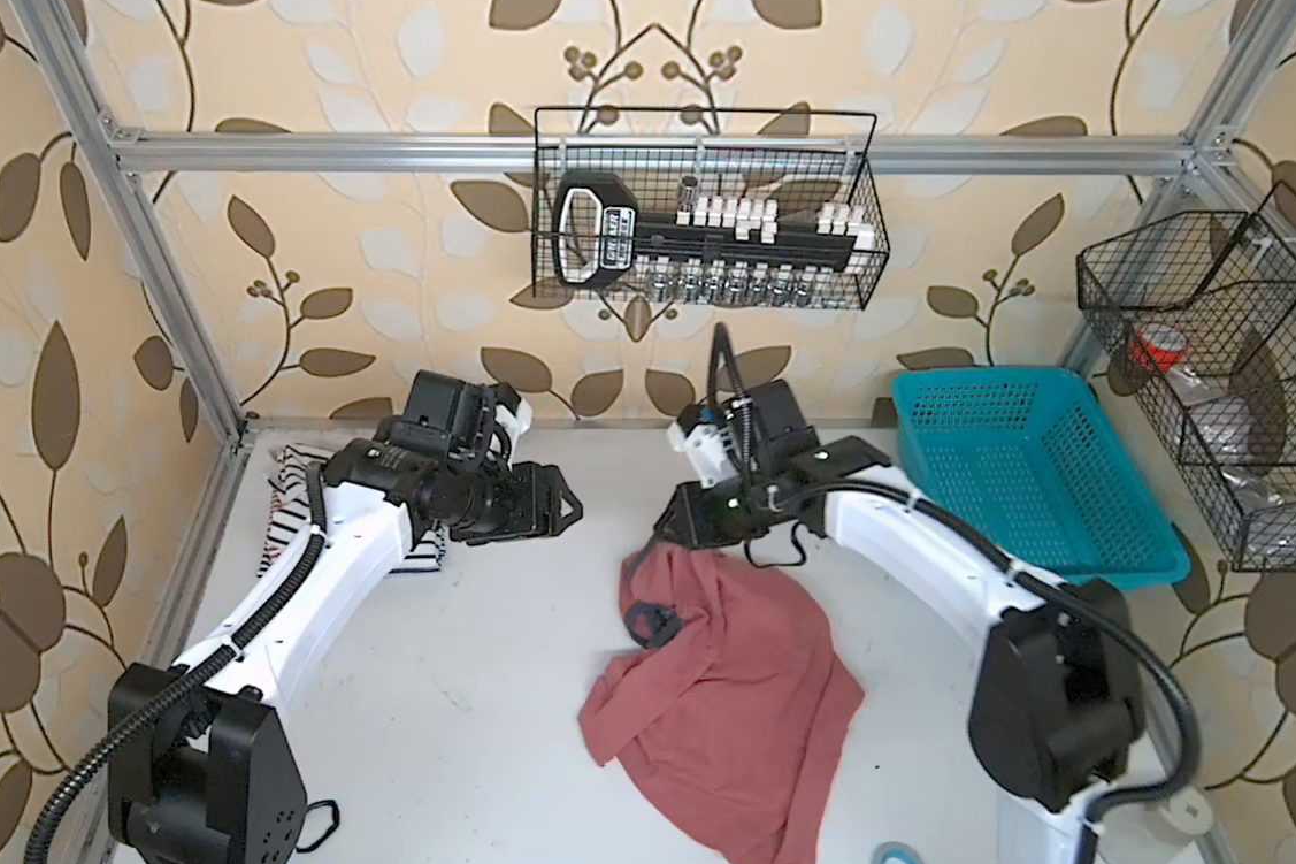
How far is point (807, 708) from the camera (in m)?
0.937
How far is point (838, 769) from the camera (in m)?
0.904
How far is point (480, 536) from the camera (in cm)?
75.3
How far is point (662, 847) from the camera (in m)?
0.874
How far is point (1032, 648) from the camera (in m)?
0.509
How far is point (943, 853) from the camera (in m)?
0.848
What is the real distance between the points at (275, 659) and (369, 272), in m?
0.704
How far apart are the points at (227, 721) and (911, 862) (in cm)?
69.2
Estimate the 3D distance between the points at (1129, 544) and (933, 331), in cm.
35.7
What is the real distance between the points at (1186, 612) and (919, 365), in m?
0.441
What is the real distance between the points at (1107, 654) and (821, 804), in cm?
41.2
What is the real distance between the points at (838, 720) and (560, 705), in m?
0.307
